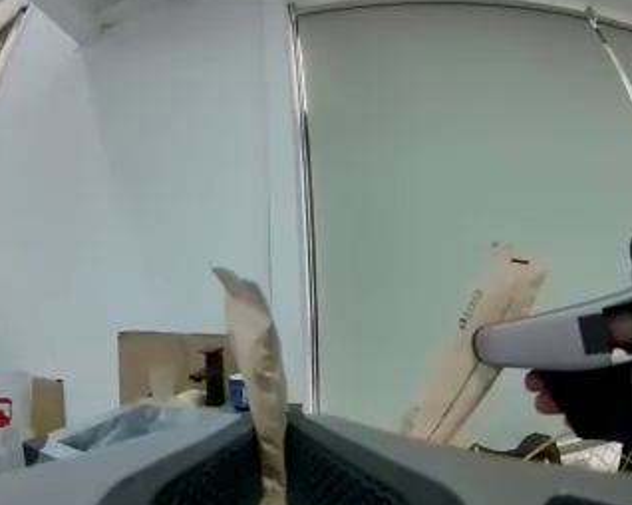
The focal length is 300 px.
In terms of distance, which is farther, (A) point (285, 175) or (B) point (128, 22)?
(B) point (128, 22)

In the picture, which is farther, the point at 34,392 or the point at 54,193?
the point at 54,193

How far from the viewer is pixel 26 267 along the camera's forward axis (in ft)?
3.56

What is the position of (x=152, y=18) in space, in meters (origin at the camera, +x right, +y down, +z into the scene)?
(-0.833, -1.292, 1.246)

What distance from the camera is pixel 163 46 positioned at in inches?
46.98

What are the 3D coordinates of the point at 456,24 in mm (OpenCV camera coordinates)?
(698, -1083, 1216)

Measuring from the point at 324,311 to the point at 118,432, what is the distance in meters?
0.76

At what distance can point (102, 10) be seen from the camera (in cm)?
117.3

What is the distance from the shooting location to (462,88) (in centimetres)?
116.0

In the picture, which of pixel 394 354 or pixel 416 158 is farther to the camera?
pixel 416 158

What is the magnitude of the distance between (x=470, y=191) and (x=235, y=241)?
0.88m

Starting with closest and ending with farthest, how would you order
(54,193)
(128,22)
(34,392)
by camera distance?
(34,392) → (54,193) → (128,22)

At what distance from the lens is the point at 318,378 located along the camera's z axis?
1.04m

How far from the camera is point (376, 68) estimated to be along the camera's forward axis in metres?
1.22

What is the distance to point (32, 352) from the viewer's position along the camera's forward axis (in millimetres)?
996

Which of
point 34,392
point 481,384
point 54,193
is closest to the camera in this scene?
point 481,384

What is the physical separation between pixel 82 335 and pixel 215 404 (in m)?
0.73

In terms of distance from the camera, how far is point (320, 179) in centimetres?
115.9

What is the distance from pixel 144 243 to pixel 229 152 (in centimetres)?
47.4

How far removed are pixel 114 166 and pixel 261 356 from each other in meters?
1.38

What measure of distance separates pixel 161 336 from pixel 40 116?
1.61 meters

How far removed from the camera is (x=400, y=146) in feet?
3.76

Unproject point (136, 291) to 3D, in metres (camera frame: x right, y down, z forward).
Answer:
(-0.665, 0.141, 0.981)
